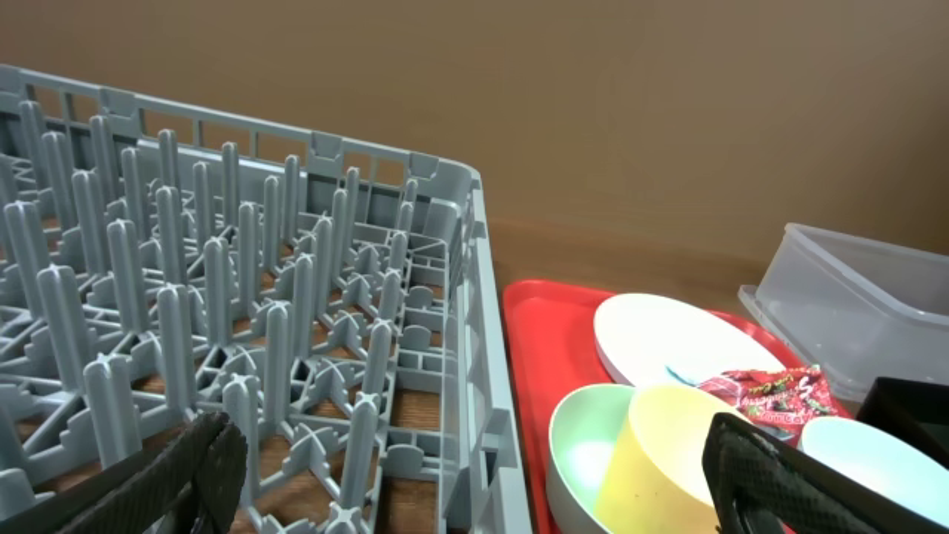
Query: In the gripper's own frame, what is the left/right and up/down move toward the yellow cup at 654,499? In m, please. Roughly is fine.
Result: 0.08 m right, 0.12 m down
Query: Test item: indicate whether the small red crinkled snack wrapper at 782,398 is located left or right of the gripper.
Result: right
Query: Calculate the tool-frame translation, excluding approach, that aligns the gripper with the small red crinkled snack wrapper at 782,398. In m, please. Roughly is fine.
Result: 0.24 m right, 0.18 m down
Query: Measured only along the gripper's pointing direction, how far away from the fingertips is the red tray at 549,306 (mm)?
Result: 341 mm
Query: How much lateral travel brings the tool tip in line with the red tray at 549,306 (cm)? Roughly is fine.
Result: 7 cm right
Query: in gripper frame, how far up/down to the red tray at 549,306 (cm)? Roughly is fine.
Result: 17 cm down
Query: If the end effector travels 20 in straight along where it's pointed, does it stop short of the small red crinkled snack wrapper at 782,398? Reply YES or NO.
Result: NO
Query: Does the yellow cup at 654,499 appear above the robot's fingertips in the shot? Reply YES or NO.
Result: NO
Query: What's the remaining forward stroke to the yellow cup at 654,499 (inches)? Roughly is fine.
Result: 3 in
